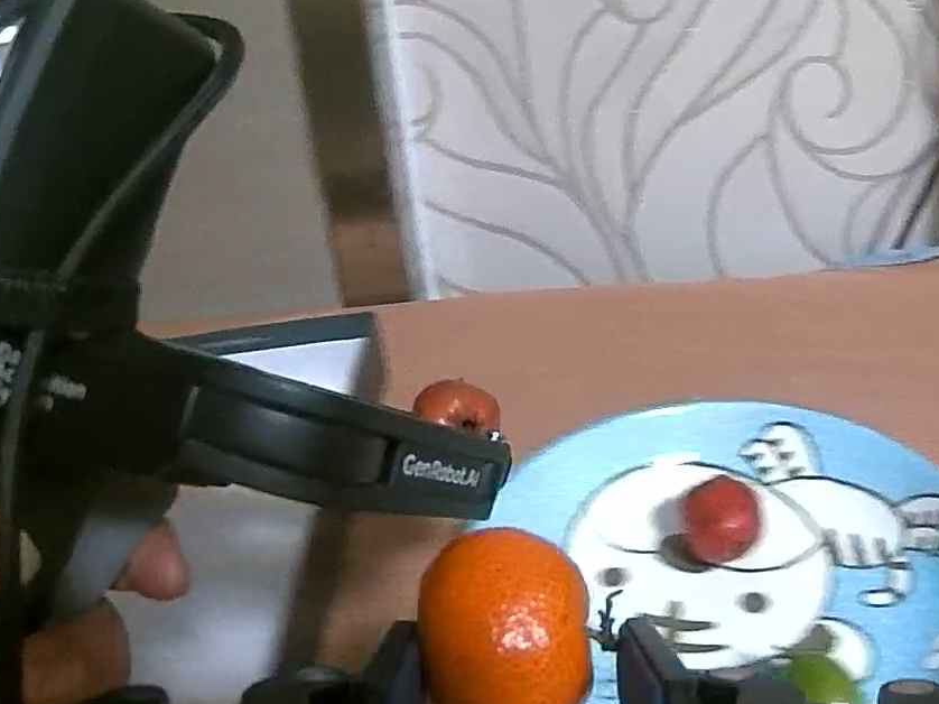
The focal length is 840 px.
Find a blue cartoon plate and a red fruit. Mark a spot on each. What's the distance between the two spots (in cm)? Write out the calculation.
Blue cartoon plate: pixel (880, 568), depth ≈ 30.8 cm
Red fruit: pixel (717, 508), depth ≈ 31.2 cm
Gap across the image ≈ 7.3 cm
Depth gap = 31.2 - 30.8 = 0.4 cm
Straight-line distance = sqrt(gap across the image^2 + depth gap^2) = sqrt(7.3^2 + 0.4^2) = 7.3 cm
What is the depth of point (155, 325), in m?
0.639
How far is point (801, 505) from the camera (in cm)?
34.2
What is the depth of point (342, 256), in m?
0.595
